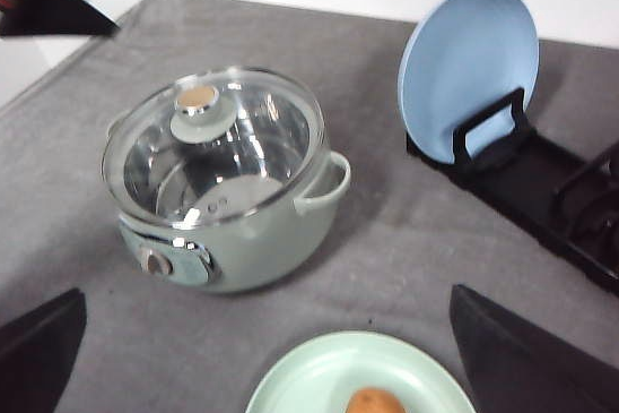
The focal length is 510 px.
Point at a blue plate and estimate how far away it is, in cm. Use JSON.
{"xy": [473, 51], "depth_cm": 59.0}
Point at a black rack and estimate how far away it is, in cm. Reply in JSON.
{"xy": [560, 196], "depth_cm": 49.2}
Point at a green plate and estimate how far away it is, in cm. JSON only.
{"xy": [297, 405], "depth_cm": 46.4}
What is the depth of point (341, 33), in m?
0.87
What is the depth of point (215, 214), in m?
0.63
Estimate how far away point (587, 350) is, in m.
0.45
